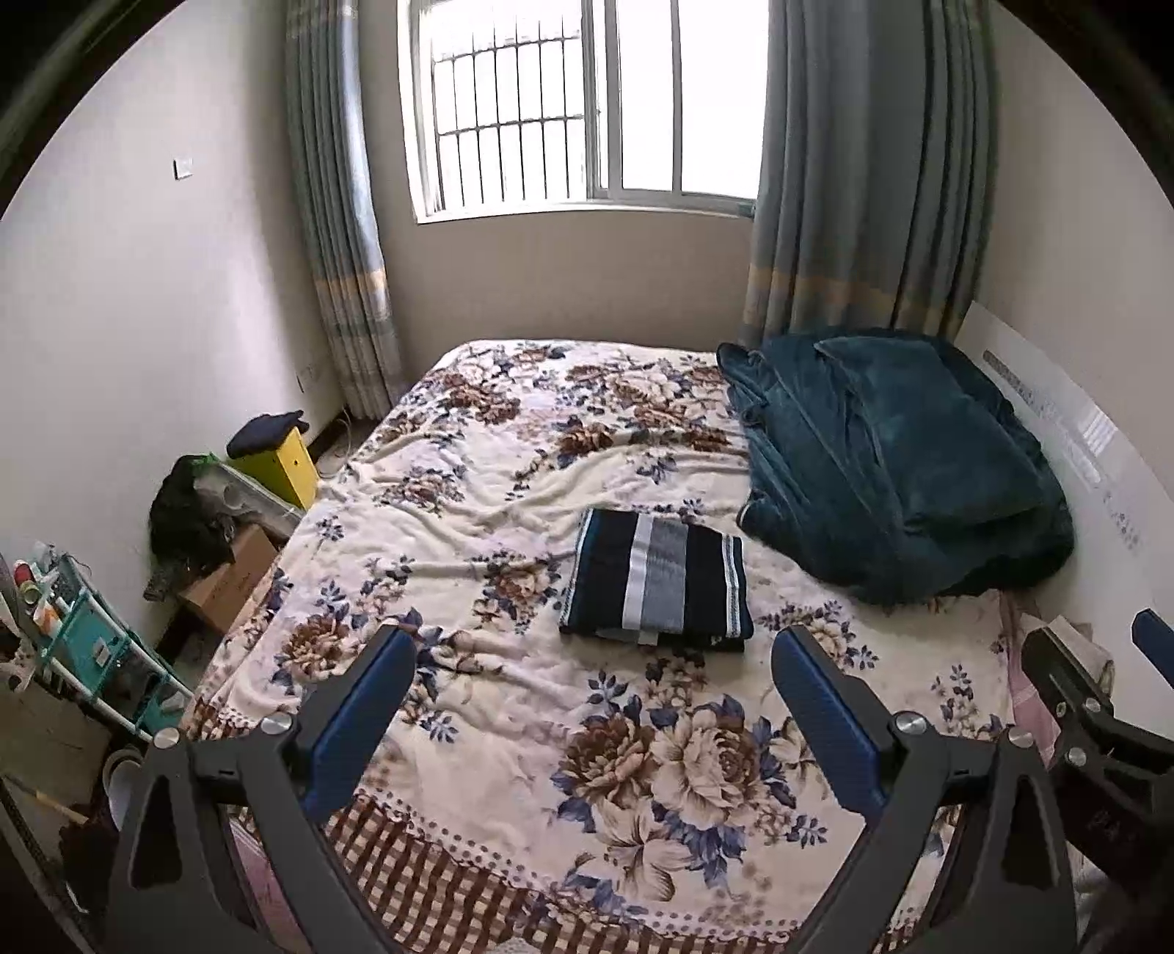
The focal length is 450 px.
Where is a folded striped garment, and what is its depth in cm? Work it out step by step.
Location: (657, 580)
Edge pixels: (573, 568), (746, 593)
Span in the image = √((746 − 573)² + (593 − 568)²) = 175 px
Real span ≈ 29.1 cm
Depth = focal length × real span / span in the image = 450 × 29.1 / 175 = 74.8 cm
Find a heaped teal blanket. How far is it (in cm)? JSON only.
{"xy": [896, 461], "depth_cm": 75.9}
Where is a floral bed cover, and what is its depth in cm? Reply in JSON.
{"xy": [514, 454], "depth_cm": 106.9}
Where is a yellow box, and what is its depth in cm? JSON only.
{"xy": [283, 461], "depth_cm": 139.0}
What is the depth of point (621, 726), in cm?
59.9
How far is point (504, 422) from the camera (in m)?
1.174
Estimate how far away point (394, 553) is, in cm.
84.5
